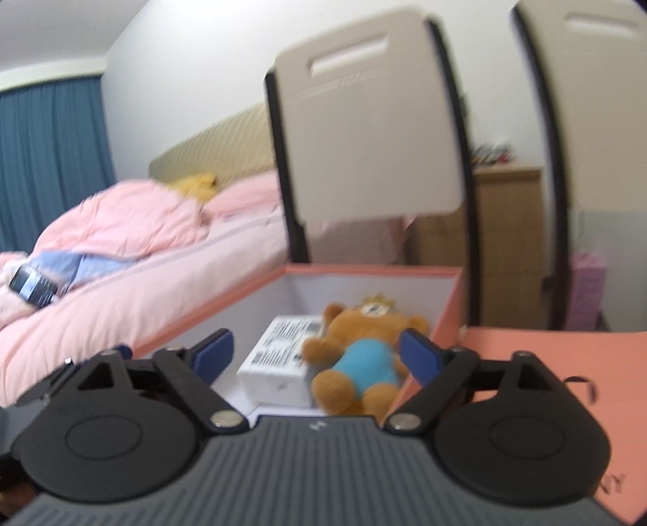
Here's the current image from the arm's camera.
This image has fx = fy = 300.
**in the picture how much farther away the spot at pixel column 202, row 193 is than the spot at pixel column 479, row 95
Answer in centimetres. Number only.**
54.2

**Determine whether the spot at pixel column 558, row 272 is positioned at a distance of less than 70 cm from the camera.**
yes

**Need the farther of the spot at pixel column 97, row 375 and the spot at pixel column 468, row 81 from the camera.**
spot at pixel column 468, row 81

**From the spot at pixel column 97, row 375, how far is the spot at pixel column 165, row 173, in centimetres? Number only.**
216.8

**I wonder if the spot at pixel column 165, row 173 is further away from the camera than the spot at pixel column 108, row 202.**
yes

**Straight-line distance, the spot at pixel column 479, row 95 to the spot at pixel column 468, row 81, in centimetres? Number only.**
7.6

